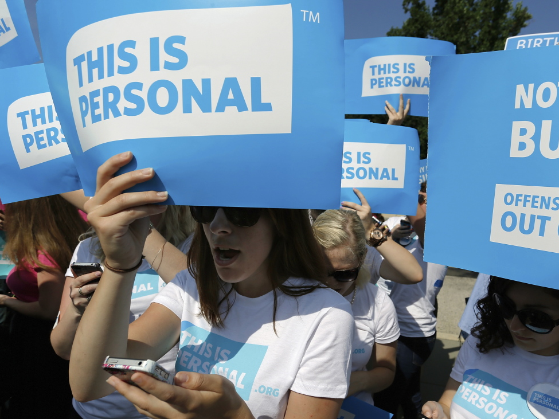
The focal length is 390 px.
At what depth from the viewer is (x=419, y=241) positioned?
11.3 ft

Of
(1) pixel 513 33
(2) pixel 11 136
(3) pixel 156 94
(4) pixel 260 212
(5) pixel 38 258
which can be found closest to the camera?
(3) pixel 156 94

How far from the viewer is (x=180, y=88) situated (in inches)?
45.5

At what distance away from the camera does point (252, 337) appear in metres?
1.43

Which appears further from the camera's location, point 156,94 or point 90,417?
point 90,417

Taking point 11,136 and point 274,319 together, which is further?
point 11,136

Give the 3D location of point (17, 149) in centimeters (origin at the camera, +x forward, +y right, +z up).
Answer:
(182, -121, 27)

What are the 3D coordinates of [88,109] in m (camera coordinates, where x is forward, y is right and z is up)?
(1.23, -0.59, 0.31)

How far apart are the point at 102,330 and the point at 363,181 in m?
2.11

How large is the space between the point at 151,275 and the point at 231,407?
1172mm

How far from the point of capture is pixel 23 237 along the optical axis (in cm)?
254

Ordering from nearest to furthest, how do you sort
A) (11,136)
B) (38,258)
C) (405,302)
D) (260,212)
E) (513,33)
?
(260,212) < (11,136) < (38,258) < (405,302) < (513,33)

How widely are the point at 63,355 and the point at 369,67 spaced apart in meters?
3.31

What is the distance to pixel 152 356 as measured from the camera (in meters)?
1.50

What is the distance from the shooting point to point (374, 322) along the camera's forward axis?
7.52ft

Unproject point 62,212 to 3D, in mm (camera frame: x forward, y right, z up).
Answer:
(2589, -1424, -23)

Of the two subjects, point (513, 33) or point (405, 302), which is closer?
point (405, 302)

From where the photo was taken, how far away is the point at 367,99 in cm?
374

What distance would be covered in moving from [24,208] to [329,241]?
1.94 meters

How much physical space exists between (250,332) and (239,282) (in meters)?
0.21

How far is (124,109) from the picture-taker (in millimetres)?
1185

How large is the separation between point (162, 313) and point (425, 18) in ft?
59.3

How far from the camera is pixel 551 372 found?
5.14ft
